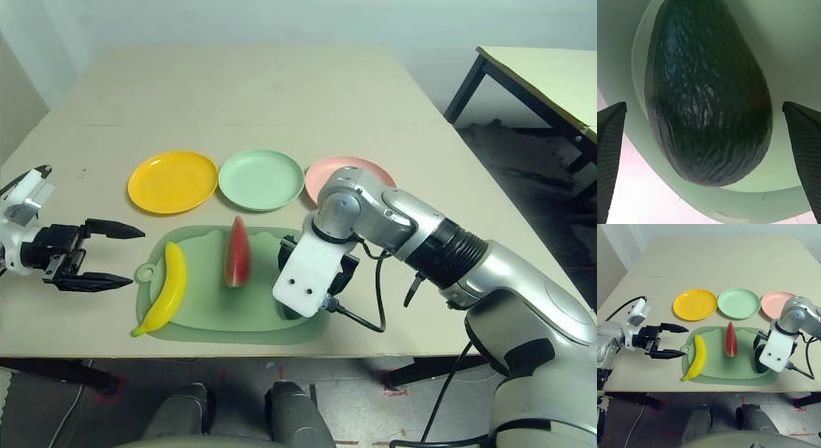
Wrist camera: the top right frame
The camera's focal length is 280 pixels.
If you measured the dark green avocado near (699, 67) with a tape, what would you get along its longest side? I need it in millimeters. 88
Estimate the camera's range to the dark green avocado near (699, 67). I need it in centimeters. 11.4
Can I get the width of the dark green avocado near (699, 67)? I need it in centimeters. 5.8
